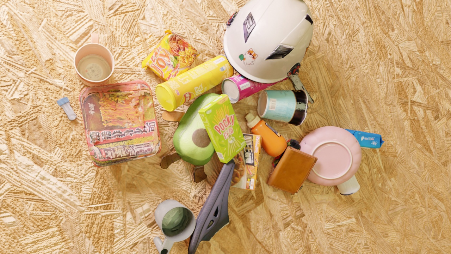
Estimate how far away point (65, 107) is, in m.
0.744
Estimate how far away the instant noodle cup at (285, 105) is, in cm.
93.8
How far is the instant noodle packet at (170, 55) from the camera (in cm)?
84.0
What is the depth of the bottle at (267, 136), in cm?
93.6
